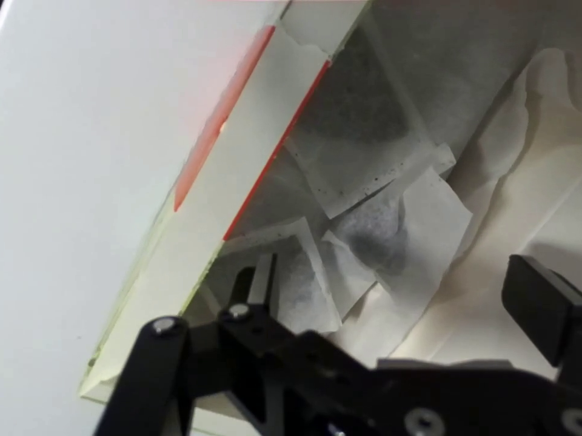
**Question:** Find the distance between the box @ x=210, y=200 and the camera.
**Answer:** Approx. 15.5 cm

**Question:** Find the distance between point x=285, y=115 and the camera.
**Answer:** Approx. 14.4 cm

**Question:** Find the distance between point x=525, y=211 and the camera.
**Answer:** Approx. 19.3 cm

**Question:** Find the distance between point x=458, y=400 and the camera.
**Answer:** Approx. 8.8 cm

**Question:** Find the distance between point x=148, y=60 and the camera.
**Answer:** Approx. 25.1 cm

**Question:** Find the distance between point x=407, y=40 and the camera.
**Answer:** Approx. 20.4 cm

